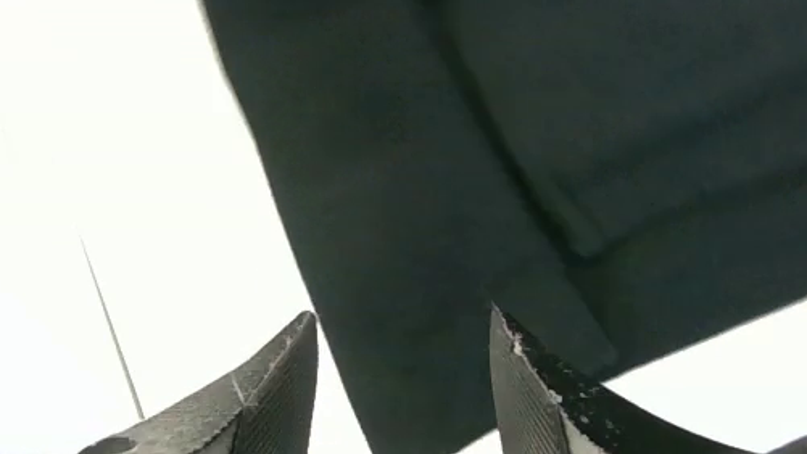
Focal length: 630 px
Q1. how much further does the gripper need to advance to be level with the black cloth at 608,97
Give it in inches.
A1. Still 4.8 inches.

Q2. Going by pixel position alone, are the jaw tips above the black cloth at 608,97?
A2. No.

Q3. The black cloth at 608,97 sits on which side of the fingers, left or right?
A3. Right!

